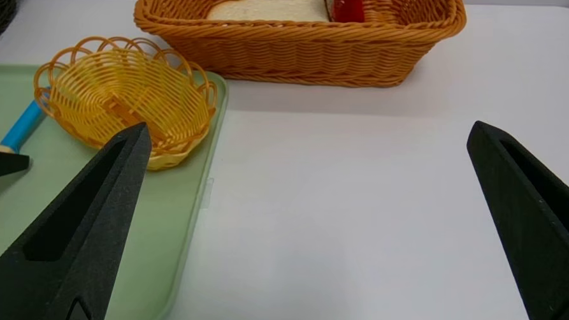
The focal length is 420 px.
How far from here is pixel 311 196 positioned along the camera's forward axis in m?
0.339

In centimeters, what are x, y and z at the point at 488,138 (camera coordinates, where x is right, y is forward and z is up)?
(5.5, 11.3, 0.6)

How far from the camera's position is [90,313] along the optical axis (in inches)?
3.30

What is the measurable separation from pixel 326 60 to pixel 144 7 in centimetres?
17.1

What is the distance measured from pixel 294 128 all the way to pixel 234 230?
0.120 meters

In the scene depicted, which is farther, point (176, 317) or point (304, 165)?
point (304, 165)

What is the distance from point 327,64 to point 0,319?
14.05 inches

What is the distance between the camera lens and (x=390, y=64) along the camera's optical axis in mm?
383

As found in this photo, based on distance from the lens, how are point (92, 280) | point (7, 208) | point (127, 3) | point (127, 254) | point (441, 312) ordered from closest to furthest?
1. point (92, 280)
2. point (441, 312)
3. point (127, 254)
4. point (7, 208)
5. point (127, 3)

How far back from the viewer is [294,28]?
33.9 cm

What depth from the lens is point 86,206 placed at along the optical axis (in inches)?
3.61

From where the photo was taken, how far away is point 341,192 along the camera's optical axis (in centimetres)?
34.1

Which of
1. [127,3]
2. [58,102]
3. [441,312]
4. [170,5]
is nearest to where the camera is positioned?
[441,312]

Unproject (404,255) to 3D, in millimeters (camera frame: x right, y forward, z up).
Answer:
(87, 303, -69)

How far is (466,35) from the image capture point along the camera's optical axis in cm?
48.4

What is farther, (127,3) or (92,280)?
(127,3)

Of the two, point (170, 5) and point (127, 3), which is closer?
point (170, 5)

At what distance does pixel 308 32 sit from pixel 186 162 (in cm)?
15.2

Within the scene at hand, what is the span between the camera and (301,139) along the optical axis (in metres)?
0.380

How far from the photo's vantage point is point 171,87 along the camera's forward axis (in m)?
0.378

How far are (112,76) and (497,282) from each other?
1.231 feet

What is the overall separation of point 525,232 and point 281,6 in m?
0.414

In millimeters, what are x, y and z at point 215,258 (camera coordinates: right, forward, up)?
(-51, 304, -72)
